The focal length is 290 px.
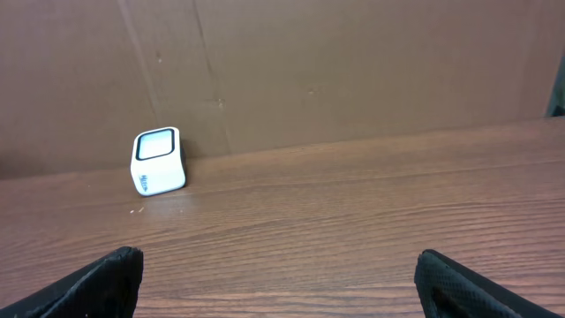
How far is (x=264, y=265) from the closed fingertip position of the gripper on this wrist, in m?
0.261

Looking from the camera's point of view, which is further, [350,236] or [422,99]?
[422,99]

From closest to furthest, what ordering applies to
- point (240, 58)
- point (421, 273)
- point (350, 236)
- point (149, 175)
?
point (421, 273) < point (350, 236) < point (149, 175) < point (240, 58)

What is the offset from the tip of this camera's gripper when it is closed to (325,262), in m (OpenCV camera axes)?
(0.052, 0.086, 0.234)

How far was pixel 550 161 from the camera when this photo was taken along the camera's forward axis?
446 mm

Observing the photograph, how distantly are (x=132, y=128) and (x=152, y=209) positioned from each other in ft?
0.824

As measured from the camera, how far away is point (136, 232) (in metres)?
0.435

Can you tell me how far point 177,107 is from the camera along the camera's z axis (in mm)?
618

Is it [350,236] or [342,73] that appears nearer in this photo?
[350,236]

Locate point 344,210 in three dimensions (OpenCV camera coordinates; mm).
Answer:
(93, 75, 409)

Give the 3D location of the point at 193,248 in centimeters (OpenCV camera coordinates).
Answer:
(-11.6, 12.2, 38.4)

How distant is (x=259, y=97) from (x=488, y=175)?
0.425 meters

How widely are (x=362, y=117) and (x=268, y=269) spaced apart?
0.394 meters

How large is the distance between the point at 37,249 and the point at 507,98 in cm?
87.6

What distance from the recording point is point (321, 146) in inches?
24.49

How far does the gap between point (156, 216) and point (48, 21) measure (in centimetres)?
45.2

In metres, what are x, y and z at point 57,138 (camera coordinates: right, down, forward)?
(-0.528, -0.047, 0.674)

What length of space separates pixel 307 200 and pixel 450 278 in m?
0.372

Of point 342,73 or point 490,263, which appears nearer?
point 490,263

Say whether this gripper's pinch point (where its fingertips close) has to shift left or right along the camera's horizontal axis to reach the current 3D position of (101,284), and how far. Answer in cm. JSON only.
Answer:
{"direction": "left", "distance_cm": 4.7}

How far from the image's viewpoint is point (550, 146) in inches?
19.14

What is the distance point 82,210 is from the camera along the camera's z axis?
20.43 inches

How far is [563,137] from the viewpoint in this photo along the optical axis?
1.664 ft

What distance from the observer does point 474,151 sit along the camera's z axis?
0.507 meters

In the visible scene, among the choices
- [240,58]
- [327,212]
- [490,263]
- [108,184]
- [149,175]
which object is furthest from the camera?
[108,184]

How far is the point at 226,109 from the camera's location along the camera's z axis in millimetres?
615

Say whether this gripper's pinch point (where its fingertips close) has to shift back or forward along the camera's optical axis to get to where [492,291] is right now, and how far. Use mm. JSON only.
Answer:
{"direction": "back", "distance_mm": 30}
